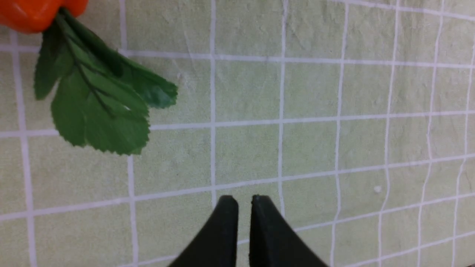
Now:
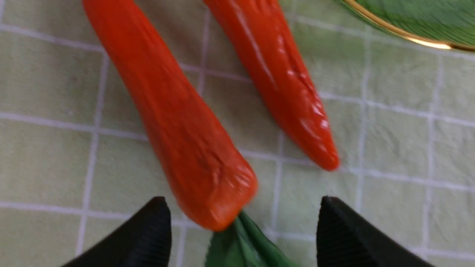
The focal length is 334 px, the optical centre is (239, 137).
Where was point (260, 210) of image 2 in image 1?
[105, 28]
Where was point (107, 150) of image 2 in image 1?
out of view
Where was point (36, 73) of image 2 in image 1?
out of view
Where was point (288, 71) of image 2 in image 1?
out of view
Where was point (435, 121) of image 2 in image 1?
out of view
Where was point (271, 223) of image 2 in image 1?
[120, 42]
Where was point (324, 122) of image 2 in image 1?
out of view
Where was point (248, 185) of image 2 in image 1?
out of view
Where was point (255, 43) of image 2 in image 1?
out of view
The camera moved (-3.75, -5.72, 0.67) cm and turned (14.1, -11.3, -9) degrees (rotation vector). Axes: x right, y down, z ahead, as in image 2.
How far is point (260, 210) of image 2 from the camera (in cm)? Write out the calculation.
In image 1: (105, 28)
Lens distortion: small
Without the rotation = (105, 28) rotated by (-14.1, 11.3, 9) degrees = (192, 104)
Disparity in y = 104 − 210 = -106 px
Pixels from centre = 104 − 137 = -33 px
Depth = (focal length × move down − pixels from centre × move ahead) ÷ disparity = (334 × (-5.72) − (-33) × 0.67) ÷ (-106) = (-1910.48 − (-22.11)) ÷ (-106) = -1888.37 ÷ (-106) = 17.8 cm
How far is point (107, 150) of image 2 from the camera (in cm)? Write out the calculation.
In image 1: out of view, so can't triangulate
Estimated depth ≈ 16.5 cm
